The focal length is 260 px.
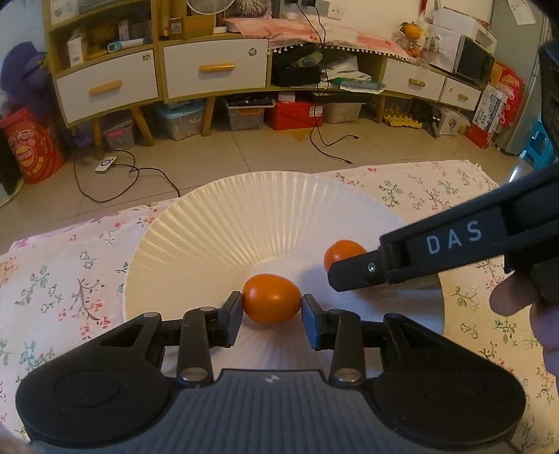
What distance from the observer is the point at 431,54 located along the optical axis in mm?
982

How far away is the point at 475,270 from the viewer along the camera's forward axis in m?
0.212

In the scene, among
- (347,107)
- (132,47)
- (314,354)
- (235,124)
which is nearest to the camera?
(314,354)

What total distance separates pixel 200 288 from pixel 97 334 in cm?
8.8

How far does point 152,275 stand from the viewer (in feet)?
0.504

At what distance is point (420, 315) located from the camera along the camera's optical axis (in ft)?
0.470

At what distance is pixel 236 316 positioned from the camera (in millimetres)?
120

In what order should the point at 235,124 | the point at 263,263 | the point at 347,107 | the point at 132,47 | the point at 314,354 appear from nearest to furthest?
the point at 314,354 → the point at 263,263 → the point at 132,47 → the point at 235,124 → the point at 347,107

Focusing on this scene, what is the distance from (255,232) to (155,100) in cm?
81.5

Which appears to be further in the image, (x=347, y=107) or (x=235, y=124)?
(x=347, y=107)

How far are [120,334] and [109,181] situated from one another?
0.871 meters

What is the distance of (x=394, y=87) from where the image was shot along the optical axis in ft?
3.198

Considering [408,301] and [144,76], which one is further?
[144,76]

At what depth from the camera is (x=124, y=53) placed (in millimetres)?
569

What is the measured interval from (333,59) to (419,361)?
44.63 inches

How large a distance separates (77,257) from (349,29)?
48.16 inches

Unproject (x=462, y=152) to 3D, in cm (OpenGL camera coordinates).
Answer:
(112.1, 51.1, -116.1)

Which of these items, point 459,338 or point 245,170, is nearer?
point 459,338

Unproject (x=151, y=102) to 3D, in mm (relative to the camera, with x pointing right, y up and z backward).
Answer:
(-415, 474, -742)

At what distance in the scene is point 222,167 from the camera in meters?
0.826

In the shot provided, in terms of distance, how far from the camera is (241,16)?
765 mm

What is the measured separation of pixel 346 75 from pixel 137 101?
2.691 feet

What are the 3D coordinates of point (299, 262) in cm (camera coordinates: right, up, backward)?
(2.2, -1.9, -20.3)
